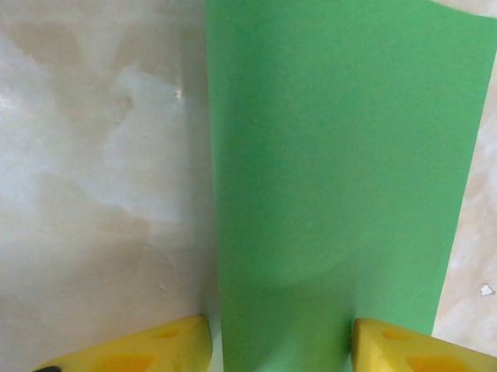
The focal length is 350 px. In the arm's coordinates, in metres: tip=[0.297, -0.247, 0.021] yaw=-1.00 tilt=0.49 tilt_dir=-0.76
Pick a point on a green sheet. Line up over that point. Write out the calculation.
Green sheet: at (348, 96)
Where the gripper would land: (279, 334)
Error right in the picture ≈ 0.017 m
Error up in the picture ≈ 0.060 m
Picture right, in the arm's axes = (cos(yaw), sin(yaw)) = (cos(-1.00), sin(-1.00)) = (0.540, -0.841)
Picture up, in the arm's axes = (-sin(yaw), cos(yaw)) = (0.841, 0.540)
Move = error right * picture right + error up * picture up = 0.017 * (0.540, -0.841) + 0.060 * (0.841, 0.540) = (0.060, 0.018) m
Target = tip + move = (0.297, -0.247) + (0.060, 0.018) = (0.357, -0.229) m
Distance to move = sqrt(0.060^2 + 0.018^2) = 0.063 m
Already lined up (within 0.02 m)? 0.063 >= 0.02, so no
